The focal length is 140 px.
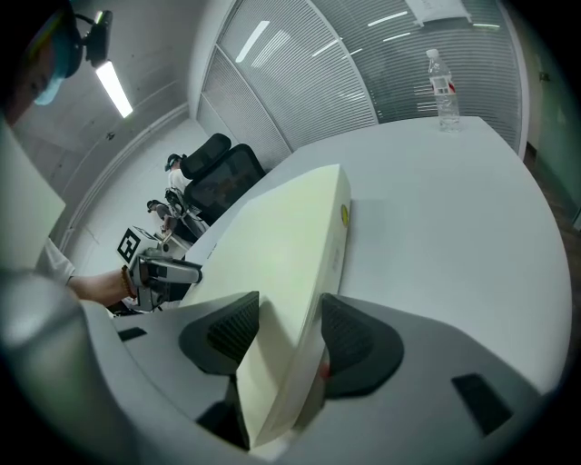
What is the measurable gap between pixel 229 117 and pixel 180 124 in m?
1.796

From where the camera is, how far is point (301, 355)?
3.01 inches

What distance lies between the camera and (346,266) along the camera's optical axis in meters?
0.158

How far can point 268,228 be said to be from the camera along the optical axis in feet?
0.505

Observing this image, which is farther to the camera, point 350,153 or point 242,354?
point 350,153

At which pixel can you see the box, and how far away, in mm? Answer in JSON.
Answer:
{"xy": [281, 244], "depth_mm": 131}

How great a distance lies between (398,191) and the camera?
18.8cm

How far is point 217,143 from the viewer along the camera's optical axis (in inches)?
27.08

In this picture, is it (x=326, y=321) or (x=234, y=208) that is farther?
(x=234, y=208)

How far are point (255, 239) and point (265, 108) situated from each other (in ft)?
5.894

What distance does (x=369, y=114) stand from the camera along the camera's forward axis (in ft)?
2.522

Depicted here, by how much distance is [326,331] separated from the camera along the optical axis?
7.9 cm

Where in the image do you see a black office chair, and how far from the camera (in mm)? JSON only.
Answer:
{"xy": [227, 173], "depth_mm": 757}

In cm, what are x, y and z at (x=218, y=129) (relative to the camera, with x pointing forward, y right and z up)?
(211.5, -142.1, 194.3)

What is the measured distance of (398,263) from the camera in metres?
0.124

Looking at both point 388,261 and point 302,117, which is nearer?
point 388,261

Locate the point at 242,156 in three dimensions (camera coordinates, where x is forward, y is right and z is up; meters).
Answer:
(0.783, -0.311, 0.464)

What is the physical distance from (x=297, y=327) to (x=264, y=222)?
118 millimetres

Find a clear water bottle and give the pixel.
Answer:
[444, 92]

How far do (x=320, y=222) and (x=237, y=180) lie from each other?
32.22 inches
